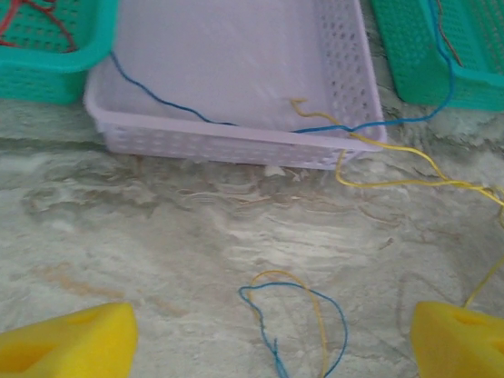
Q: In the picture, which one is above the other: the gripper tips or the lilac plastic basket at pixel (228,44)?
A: The lilac plastic basket at pixel (228,44) appears above the gripper tips in the picture.
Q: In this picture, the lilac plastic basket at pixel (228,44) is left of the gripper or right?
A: The lilac plastic basket at pixel (228,44)? left.
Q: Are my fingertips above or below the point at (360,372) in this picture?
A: The fingertips appear above the point at (360,372) in the picture.
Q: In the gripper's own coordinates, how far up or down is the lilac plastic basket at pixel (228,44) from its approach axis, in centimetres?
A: Shift 4.4 centimetres up.
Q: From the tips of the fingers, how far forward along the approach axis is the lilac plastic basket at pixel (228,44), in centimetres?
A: Approximately 37.3 centimetres.
